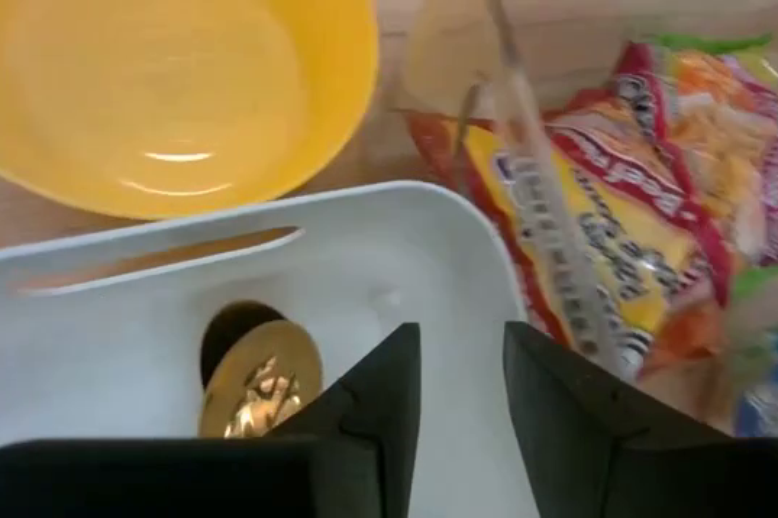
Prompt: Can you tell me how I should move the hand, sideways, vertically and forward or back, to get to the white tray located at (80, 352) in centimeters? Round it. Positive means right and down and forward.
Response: (-11, 2, 2)

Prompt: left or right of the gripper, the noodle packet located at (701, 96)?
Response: right

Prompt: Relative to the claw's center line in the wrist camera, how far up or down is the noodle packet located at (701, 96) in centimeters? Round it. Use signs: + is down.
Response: -5

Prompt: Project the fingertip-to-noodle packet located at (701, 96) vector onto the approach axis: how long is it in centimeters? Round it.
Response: 13

